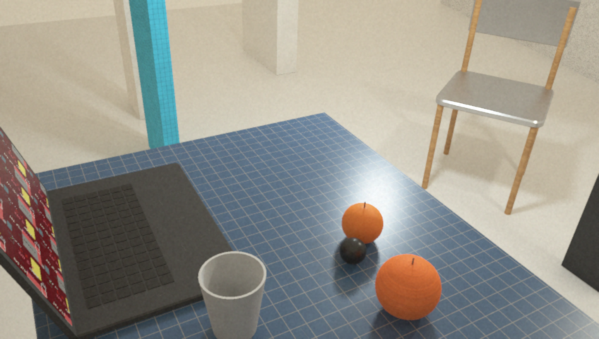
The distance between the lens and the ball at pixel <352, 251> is 0.726 meters.
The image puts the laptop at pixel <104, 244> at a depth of 0.750 meters.
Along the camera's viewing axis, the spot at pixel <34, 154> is 2.547 meters out.
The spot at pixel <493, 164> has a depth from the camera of 2.624 meters.
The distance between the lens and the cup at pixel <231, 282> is 0.647 meters.
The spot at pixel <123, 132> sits 2.772 meters from the camera.
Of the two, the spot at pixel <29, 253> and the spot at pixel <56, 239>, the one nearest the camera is the spot at pixel <29, 253>.
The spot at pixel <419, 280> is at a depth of 0.625 meters.
